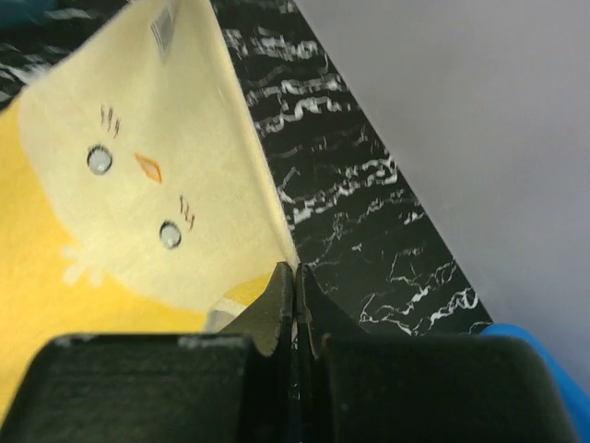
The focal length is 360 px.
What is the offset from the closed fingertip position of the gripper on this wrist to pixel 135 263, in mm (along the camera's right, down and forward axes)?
(-101, 5, 77)

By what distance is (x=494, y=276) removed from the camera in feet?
1.525

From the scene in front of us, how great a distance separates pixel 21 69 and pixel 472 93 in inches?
20.94

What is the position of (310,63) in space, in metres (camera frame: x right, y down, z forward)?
(0.018, -0.257, 0.571)

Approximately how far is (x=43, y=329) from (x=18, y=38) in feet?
1.410

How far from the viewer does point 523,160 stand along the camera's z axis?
381 mm

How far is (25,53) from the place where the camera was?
0.440 m

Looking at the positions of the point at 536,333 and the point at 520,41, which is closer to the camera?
the point at 520,41

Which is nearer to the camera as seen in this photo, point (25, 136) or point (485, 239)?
point (25, 136)

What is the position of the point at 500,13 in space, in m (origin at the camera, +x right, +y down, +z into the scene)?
(0.197, -0.207, 0.349)

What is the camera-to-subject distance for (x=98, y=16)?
19.33 inches

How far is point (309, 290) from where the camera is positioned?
0.369 feet

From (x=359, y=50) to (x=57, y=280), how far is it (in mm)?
490

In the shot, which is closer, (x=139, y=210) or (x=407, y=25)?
(x=139, y=210)

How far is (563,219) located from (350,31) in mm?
380

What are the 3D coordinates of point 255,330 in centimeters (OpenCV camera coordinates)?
(-1.0, 2.4, 8.2)

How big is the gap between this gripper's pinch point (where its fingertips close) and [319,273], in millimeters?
298

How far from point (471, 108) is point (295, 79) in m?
0.261

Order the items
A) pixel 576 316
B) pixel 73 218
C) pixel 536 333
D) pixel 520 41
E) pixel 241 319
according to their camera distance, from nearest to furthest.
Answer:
pixel 241 319 < pixel 73 218 < pixel 520 41 < pixel 576 316 < pixel 536 333

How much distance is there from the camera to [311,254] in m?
0.449

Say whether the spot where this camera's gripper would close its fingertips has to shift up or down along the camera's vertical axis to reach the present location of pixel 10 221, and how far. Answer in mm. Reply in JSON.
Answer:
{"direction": "up", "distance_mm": 21}

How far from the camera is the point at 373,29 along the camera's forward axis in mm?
492

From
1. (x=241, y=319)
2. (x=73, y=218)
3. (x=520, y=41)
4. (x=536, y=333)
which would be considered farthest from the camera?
(x=536, y=333)

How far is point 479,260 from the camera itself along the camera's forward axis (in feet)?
1.562

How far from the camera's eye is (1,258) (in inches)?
8.22

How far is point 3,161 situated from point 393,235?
0.418 m

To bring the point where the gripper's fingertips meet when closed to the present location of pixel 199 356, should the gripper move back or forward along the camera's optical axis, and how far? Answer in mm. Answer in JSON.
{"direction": "back", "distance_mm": 116}
